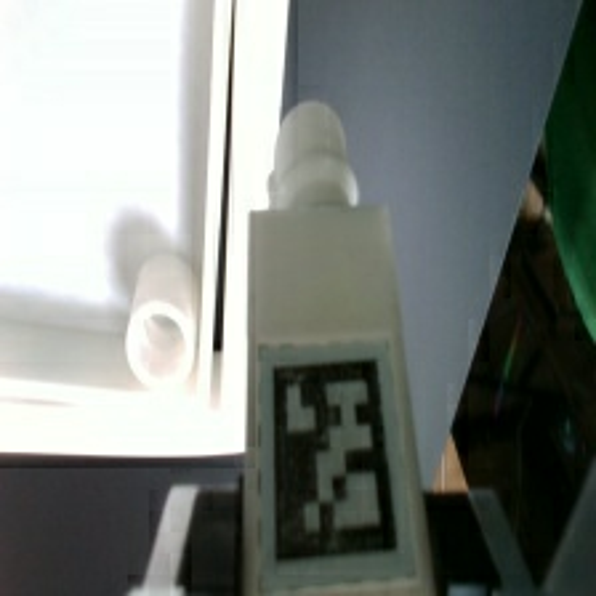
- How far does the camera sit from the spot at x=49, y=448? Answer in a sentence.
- From the lens, the spot at x=49, y=448 is about 0.223m away.
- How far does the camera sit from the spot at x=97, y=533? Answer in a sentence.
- From the lens, the spot at x=97, y=533 is about 0.299m away.
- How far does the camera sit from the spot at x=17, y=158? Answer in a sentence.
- From the lens, the spot at x=17, y=158 is about 0.198m away.
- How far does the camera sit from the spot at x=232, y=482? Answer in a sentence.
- From the lens, the spot at x=232, y=482 is about 0.298m away.
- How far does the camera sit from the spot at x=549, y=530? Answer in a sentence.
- From the lens, the spot at x=549, y=530 is about 1.148m away.
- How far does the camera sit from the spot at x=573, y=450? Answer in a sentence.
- From the lens, the spot at x=573, y=450 is about 1.077m away.
